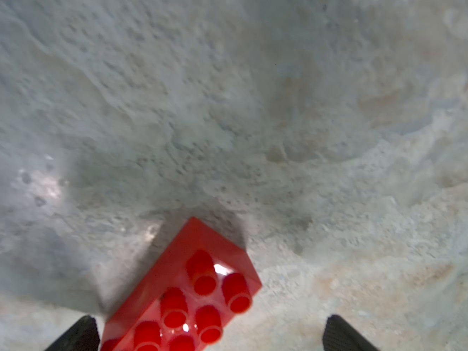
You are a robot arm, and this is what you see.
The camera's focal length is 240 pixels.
Operator: Sideways distance, fingertips to the red lego brick at [179, 310], in mm?
Robot: 10 to the left
